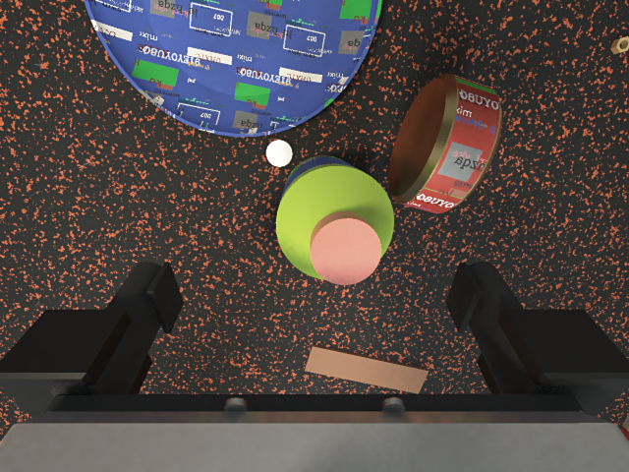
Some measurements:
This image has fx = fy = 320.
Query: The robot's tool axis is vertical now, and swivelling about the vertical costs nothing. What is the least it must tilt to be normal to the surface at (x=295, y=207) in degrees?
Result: 54°
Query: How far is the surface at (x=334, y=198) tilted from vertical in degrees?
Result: 36°
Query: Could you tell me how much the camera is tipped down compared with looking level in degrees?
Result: 72°
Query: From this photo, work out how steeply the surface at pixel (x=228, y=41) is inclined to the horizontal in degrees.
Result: 0°
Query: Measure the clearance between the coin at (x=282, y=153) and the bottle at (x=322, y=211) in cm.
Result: 0.6 centimeters
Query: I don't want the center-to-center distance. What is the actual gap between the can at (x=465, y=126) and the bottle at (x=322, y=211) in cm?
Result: 1.4 centimeters
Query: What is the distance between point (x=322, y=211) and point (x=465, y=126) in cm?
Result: 9.4 centimeters
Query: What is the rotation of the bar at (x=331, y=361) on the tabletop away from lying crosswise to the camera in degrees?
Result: 16°
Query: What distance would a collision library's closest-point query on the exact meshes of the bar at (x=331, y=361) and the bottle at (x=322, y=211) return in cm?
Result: 11.1 centimeters
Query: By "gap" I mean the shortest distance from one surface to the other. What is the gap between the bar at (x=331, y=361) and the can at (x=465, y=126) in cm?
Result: 16.0 centimeters
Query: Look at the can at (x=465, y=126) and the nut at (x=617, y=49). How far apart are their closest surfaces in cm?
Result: 12.5 centimeters
